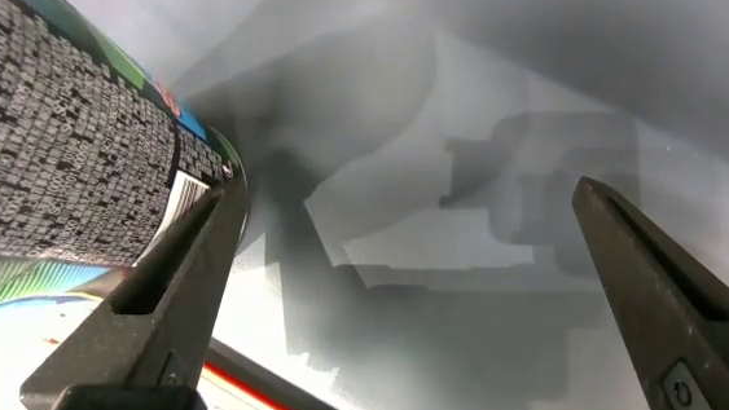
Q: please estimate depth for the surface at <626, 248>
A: roughly 9.8 cm
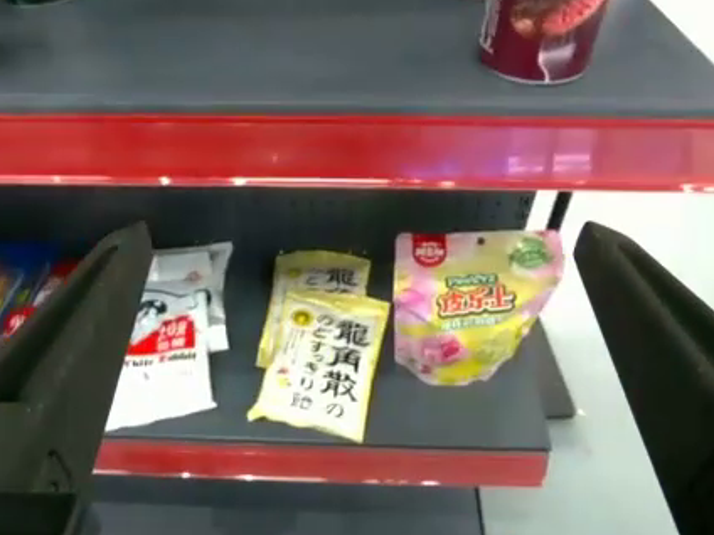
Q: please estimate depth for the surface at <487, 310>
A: roughly 60.3 cm
